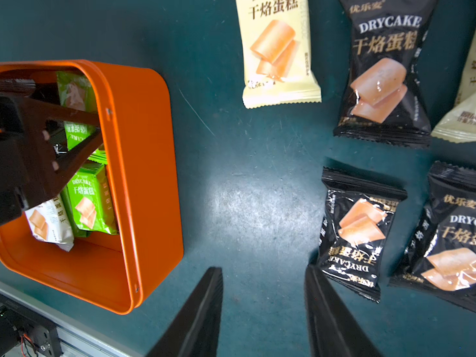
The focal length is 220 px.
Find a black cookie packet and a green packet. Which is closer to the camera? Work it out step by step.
Black cookie packet: at (360, 202), depth ≈ 14.4 cm
Green packet: at (88, 186), depth ≈ 20.4 cm
Compare the depths: 14.4 < 20.4
Closer to the camera: black cookie packet
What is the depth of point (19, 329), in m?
0.36
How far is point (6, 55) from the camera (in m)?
0.25
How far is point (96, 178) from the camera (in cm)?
20.1
